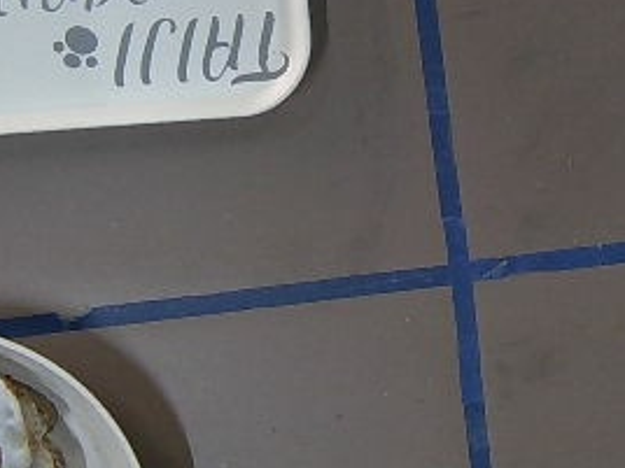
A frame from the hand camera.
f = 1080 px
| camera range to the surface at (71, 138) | 0.52 meters |
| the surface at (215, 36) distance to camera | 0.51 meters |
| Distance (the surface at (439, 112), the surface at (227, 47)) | 0.10 meters |
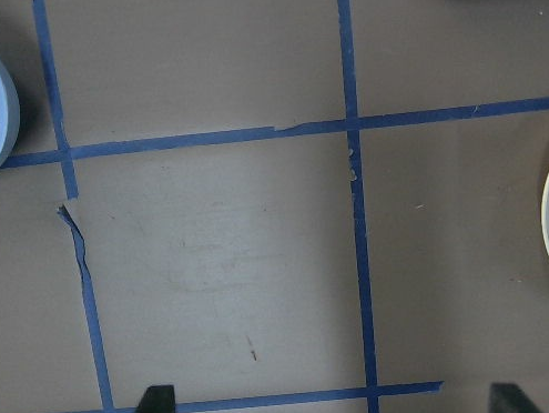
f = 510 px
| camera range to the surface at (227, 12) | 0.41 meters |
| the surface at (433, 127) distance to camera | 0.42 meters |
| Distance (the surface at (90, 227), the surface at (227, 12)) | 0.21 meters |
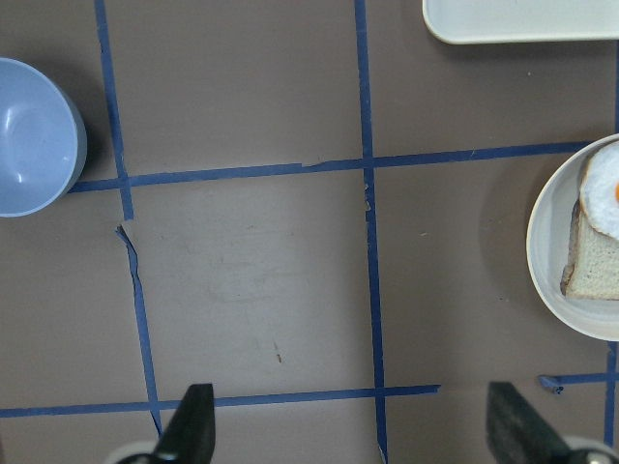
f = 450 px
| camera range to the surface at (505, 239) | 0.45 meters |
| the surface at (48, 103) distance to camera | 0.42 meters |
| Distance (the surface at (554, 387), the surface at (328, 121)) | 0.36 meters |
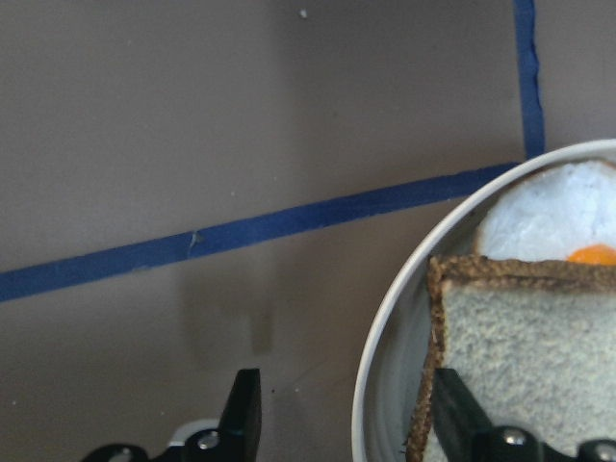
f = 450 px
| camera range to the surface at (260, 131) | 0.16 meters |
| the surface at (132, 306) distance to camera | 0.16 meters |
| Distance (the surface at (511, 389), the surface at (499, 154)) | 0.09 meters |
